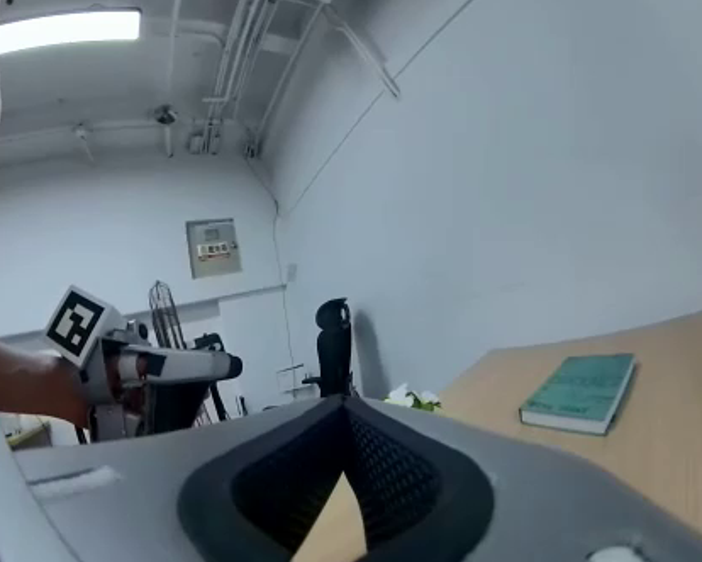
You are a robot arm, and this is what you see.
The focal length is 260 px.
The front-to-back separation from pixel (443, 167) back to pixel (217, 267) is 1.1 meters.
Comparing pixel (394, 369) and the plant located at (411, 398), the smaller distance from the camera belongs to the plant located at (411, 398).
The camera is separated from pixel (304, 97) by 1.8 meters.
Compared with pixel (406, 51), pixel (229, 177) is farther from the lens by 1.4 meters.
In camera coordinates, pixel (555, 287) has a depth of 0.7 meters.
